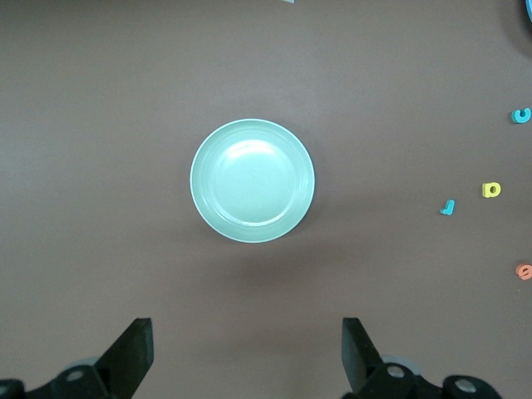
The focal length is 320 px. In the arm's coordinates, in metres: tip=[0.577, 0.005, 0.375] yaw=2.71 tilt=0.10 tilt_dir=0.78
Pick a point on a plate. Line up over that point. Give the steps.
Plate: at (252, 172)
Going straight down, the gripper lands at: (270, 199)
Gap right in the picture ~ -0.029 m
Gap up in the picture ~ 0.045 m
Picture right, in the arm's axes = (cos(yaw), sin(yaw)) = (cos(2.71), sin(2.71)) = (-0.908, 0.418)
Picture up, in the arm's axes = (-sin(yaw), cos(yaw)) = (-0.418, -0.908)
Move = gap right * picture right + gap up * picture up = -0.029 * (-0.908, 0.418) + 0.045 * (-0.418, -0.908) = (0.008, -0.053) m
New position = tip + move = (0.577, 0.005) + (0.008, -0.053) = (0.585, -0.048) m
Length of the move = sqrt(0.008**2 + (-0.053)**2) = 0.054 m
Lined up before moving (within 0.02 m)? 0.054 >= 0.02, so no
